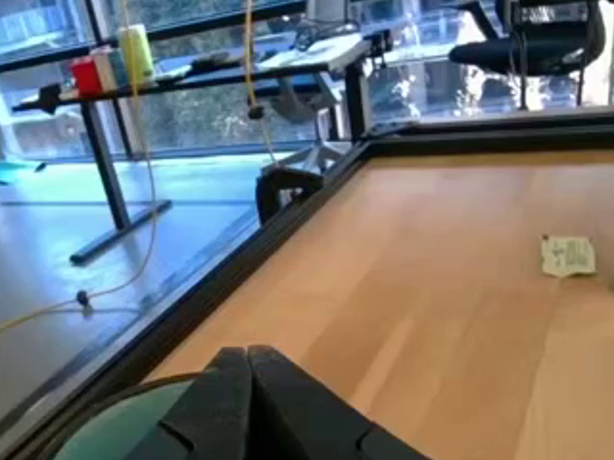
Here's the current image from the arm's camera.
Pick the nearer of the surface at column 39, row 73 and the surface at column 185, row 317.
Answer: The closer one is the surface at column 185, row 317.
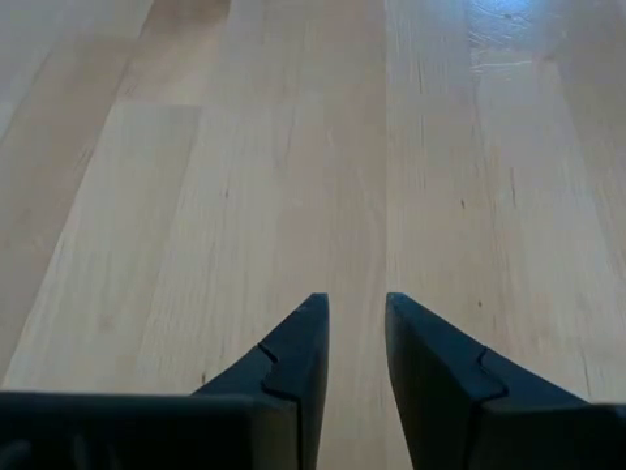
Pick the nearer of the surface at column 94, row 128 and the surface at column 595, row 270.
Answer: The closer one is the surface at column 595, row 270.
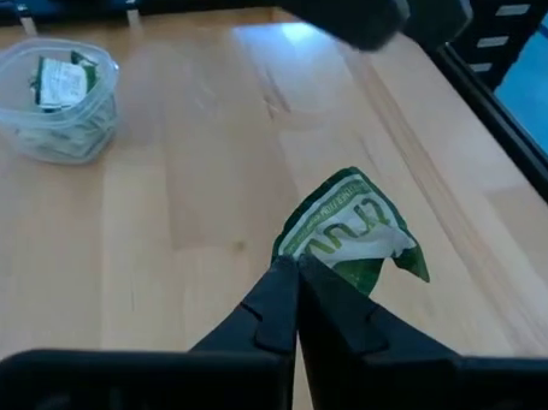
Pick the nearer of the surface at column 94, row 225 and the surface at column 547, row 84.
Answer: The closer one is the surface at column 94, row 225.
